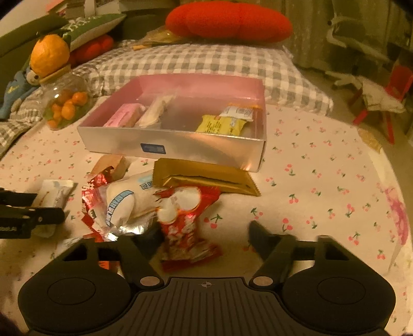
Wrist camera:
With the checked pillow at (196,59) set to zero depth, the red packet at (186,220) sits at -0.212 m.
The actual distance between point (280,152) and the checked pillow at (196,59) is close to 0.268 m.
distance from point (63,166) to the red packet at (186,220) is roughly 0.247 m
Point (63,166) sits 0.246 m from the camera.
